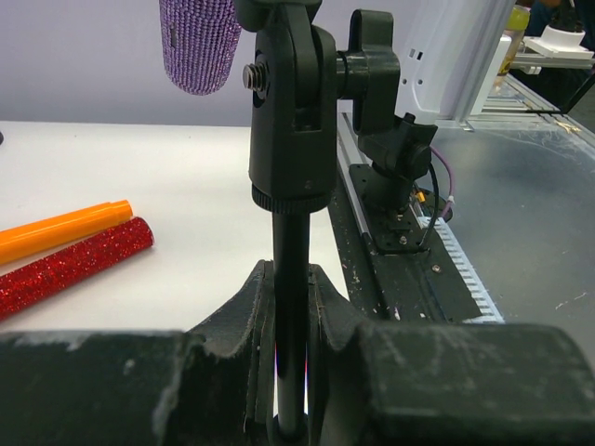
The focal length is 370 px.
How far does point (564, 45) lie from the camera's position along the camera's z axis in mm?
1128

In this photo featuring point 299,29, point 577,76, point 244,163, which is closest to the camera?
point 299,29

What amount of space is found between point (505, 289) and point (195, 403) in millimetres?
477

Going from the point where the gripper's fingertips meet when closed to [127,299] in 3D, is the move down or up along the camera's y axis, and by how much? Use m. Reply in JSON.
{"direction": "down", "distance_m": 0.061}

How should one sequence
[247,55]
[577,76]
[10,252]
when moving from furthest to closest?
[577,76] > [247,55] > [10,252]

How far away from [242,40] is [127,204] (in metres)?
0.378

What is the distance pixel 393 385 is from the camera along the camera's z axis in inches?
1.27

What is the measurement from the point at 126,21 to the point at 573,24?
1.273 metres

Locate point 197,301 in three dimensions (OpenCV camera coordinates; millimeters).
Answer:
(-108, 82, 391)

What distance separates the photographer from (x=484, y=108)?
847mm

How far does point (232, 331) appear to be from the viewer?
3.09 inches

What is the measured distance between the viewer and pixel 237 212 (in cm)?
50.5

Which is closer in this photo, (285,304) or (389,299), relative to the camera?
(285,304)

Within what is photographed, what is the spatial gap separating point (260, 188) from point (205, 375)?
0.204 ft

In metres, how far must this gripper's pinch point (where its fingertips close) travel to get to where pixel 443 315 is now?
0.309

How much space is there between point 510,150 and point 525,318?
0.414 meters

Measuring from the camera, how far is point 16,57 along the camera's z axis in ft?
2.091

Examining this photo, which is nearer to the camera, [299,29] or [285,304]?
[299,29]

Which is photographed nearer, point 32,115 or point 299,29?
point 299,29

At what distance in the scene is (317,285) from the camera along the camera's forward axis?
112mm

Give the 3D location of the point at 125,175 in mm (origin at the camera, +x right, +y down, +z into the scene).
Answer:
(-261, -75, 549)

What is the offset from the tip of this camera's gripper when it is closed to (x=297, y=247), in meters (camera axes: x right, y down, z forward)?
(0.003, -0.012, -0.041)

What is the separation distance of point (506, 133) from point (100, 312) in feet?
2.598

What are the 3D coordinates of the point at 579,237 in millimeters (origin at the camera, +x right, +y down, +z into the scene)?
(404, 18, 518)

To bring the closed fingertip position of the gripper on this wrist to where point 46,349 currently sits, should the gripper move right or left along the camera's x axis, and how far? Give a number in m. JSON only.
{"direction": "left", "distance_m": 0.019}

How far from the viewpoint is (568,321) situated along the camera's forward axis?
15.94 inches

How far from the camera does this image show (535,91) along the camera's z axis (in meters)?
1.241
